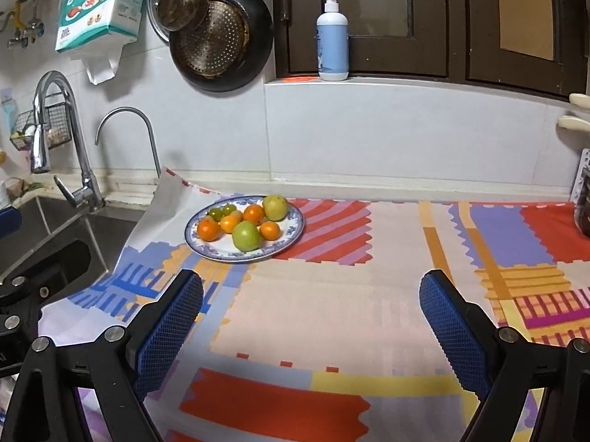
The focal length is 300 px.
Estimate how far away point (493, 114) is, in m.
0.491
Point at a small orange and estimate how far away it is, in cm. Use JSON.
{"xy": [271, 230], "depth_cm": 48.7}
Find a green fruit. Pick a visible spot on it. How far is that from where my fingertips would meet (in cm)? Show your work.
Where the fingertips would meet: pixel (314, 268), depth ≈ 12.9 cm
Green fruit: pixel (247, 237), depth ≈ 44.7 cm
Ahead = object depth - fingertip depth = 44.7 - 12.9 = 31.8 cm
Right of the fingertips ≈ -10.1 cm
Down from the fingertips ≈ 4.1 cm
Total distance = √(ahead² + right² + down²) = √(31.8² + (-10.1)² + 4.1²) = 33.6 cm
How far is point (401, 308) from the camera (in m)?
0.345
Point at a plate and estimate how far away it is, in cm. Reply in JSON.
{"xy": [220, 250], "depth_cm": 46.2}
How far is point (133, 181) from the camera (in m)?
0.693
